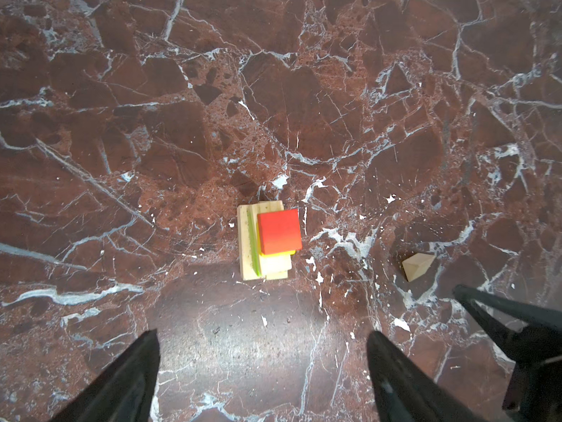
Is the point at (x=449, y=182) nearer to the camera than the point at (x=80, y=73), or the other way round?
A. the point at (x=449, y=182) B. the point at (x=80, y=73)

B

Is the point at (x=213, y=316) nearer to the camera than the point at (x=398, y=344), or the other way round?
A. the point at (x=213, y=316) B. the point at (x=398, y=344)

A

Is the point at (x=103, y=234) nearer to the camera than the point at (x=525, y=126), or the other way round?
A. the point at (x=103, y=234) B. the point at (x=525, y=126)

A

